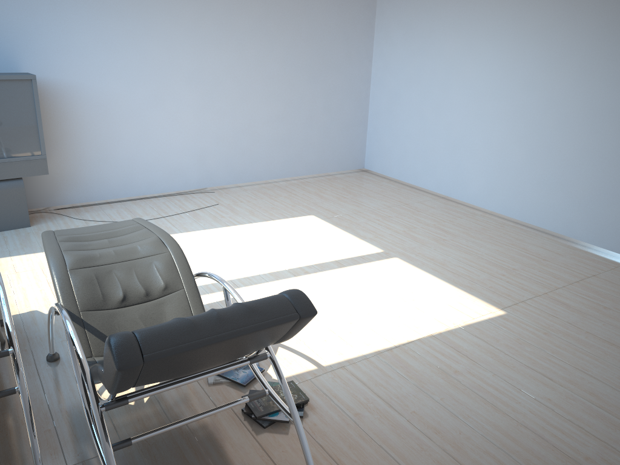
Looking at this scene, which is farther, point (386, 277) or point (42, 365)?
point (386, 277)

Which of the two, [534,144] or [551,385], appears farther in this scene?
[534,144]

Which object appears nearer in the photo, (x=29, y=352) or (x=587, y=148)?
(x=29, y=352)

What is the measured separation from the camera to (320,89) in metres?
7.27

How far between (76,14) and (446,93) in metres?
4.22

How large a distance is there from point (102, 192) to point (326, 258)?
287cm

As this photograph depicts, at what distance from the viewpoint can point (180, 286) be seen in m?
3.00

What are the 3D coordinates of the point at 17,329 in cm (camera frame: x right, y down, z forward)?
(-192, 64, 352)

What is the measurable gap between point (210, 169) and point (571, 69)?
416cm

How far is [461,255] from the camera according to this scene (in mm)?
5042

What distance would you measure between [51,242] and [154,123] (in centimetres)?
337

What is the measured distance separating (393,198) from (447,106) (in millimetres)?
1300

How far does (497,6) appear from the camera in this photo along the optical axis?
580 cm

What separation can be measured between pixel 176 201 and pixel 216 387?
3.65 meters

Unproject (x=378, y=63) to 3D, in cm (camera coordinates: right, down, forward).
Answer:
(95, -236, 751)

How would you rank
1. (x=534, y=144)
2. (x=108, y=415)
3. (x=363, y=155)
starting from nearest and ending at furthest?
1. (x=108, y=415)
2. (x=534, y=144)
3. (x=363, y=155)

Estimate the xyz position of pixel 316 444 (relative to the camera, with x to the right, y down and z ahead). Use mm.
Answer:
(34, 1038, 2633)

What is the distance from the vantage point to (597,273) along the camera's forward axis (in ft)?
15.6

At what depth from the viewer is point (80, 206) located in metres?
5.99

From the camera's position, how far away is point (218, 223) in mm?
5633

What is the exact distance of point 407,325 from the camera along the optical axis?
3768 mm

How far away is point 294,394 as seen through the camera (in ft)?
9.50

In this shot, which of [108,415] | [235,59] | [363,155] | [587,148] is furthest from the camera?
[363,155]
